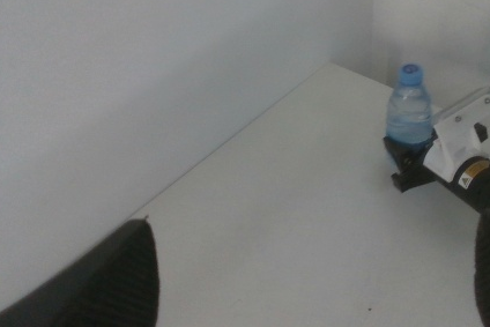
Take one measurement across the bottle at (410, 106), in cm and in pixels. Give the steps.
Real size ≈ 5.7 cm
Endpoints: (387, 106), (430, 106)
Size in the image = 430 - 387 = 43 px
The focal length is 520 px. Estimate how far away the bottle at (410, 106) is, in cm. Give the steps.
Distance = focal length × real size / size in the image = 520 × 5.7 / 43 = 68.9 cm
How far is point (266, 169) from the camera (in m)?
0.793
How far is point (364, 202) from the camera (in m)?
0.728
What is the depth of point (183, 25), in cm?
67.1
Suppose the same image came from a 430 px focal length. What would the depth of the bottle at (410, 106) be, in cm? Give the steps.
Distance = focal length × real size / size in the image = 430 × 5.7 / 43 = 57.0 cm
